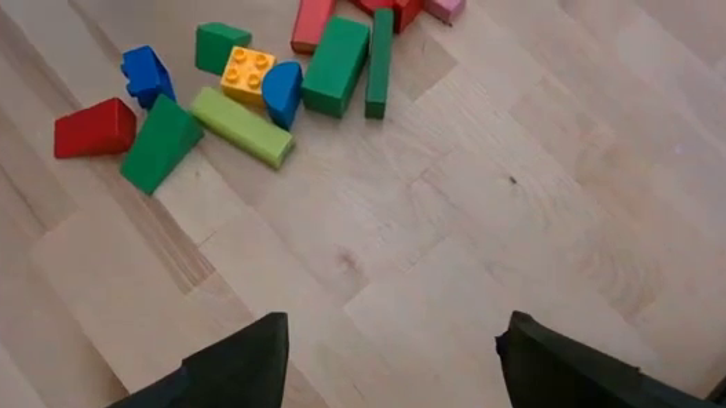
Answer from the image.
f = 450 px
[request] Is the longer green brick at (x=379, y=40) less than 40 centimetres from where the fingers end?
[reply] yes
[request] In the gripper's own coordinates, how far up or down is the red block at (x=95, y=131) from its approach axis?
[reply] 2.5 centimetres up
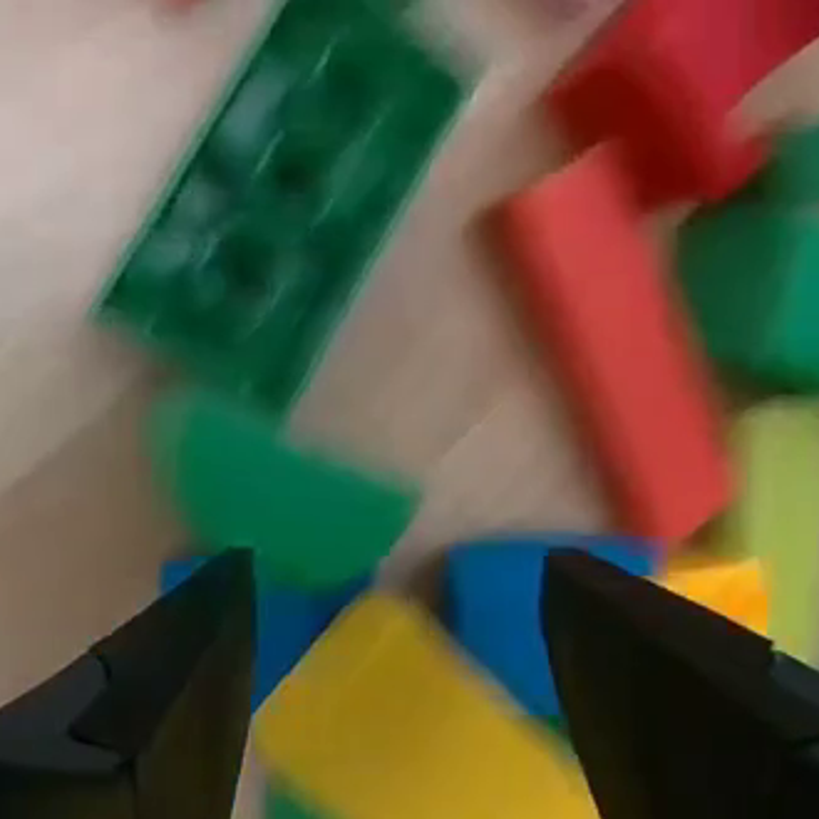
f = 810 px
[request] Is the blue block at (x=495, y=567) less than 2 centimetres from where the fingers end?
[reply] no
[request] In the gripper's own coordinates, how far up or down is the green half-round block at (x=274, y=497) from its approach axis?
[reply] 0.9 centimetres up
